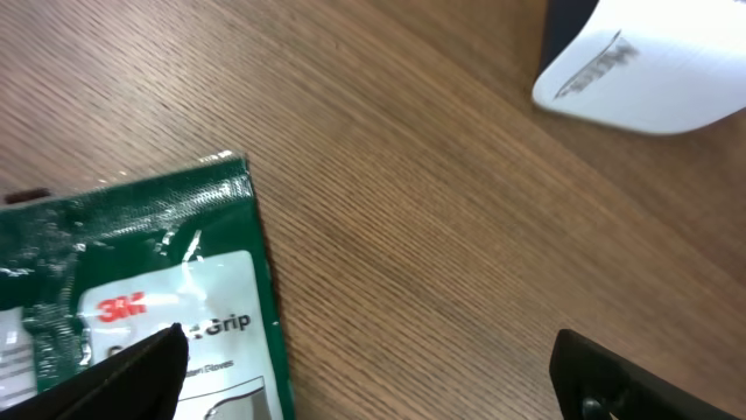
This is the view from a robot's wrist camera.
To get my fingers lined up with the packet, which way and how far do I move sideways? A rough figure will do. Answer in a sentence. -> The sideways correction needed to align the end effector with the packet is 9 centimetres to the left.
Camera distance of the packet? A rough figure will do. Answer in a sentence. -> Measured from the camera, the packet is 14 centimetres away.
